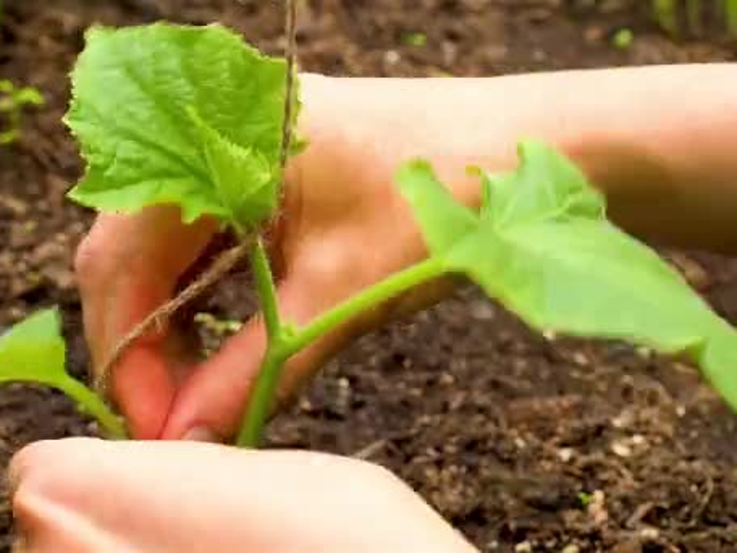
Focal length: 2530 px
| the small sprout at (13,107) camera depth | 1.144 m |
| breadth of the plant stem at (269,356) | 0.006 m |
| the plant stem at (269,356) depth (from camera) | 0.709 m |
